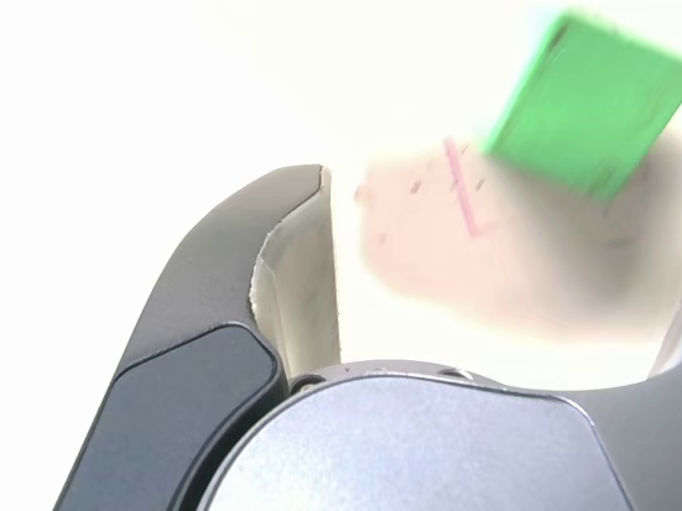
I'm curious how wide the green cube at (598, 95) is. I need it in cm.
~4.0 cm
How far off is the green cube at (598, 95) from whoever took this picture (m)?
~0.129 m
